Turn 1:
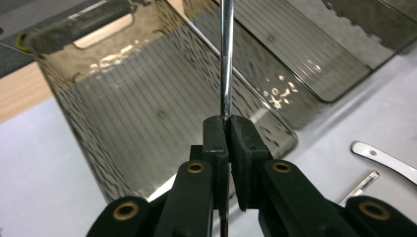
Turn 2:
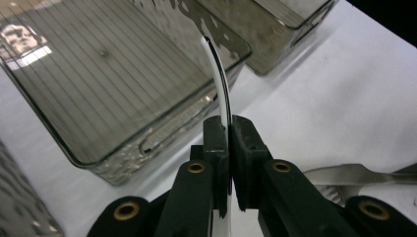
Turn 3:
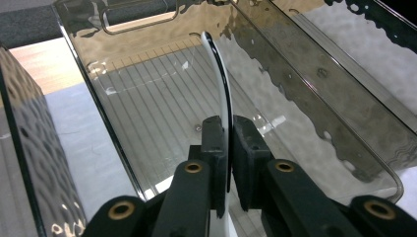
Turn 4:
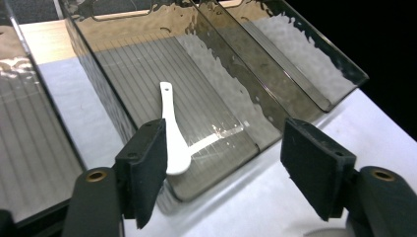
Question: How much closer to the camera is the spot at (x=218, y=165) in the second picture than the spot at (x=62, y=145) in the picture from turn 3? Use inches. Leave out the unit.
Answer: 4.5

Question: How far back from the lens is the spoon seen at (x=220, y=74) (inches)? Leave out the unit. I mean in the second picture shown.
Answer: 5.1

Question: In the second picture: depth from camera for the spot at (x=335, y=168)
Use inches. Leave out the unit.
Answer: 8.3

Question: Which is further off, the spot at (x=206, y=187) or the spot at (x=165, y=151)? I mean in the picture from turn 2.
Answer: spot at (x=165, y=151)

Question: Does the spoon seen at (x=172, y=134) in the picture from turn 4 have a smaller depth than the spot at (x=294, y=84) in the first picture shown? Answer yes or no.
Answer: no

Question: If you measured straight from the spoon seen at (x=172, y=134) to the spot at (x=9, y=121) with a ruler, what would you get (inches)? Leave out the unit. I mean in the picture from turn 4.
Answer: 6.4

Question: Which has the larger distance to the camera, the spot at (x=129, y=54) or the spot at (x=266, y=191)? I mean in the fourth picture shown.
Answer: spot at (x=129, y=54)

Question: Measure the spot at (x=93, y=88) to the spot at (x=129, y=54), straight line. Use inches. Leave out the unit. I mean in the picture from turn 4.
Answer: 3.0

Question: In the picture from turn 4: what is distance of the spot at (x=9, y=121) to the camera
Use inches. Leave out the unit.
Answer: 8.4

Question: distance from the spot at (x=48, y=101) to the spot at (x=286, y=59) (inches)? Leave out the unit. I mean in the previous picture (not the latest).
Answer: 9.1

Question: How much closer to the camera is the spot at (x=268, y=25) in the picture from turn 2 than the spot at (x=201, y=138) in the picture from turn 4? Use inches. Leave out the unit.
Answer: 2.3

